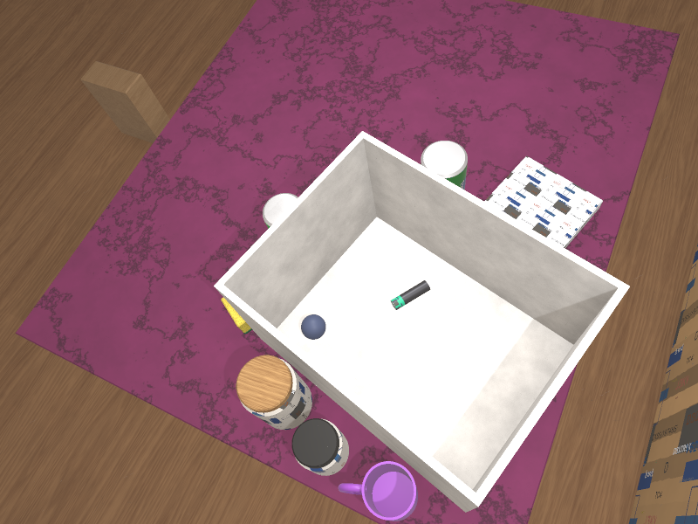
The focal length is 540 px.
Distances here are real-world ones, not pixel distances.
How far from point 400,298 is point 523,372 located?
0.216m

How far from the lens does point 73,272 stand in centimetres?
99.5

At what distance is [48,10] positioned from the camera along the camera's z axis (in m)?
2.349

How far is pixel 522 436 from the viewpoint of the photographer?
56.5 cm

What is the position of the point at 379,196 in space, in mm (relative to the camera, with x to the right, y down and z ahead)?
(49, -107, 881)

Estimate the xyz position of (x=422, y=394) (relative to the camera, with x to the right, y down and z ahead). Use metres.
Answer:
(0.110, 0.198, 0.811)

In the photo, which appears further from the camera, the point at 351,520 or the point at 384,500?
the point at 351,520

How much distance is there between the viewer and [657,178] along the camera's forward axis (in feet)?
5.260

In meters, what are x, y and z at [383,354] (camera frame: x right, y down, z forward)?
(0.054, 0.144, 0.846)

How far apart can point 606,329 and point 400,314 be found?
82.4 cm

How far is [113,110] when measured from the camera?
182.9cm

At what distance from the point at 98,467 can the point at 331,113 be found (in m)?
1.123

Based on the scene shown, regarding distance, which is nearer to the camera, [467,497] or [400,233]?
[467,497]

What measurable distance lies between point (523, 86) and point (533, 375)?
56.5 cm

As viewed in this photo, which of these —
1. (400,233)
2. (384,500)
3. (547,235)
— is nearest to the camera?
(384,500)

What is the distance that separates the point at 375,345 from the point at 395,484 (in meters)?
0.205

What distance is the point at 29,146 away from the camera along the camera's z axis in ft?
6.584

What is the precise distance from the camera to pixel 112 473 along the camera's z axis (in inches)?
56.59

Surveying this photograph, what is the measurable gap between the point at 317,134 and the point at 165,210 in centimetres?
32.6

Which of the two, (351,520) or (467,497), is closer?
(467,497)

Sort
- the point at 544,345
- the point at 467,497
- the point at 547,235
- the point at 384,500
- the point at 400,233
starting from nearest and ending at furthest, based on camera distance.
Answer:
the point at 467,497 → the point at 384,500 → the point at 544,345 → the point at 547,235 → the point at 400,233

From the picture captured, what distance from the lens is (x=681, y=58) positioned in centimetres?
178.3

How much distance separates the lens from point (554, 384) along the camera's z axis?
0.583 m
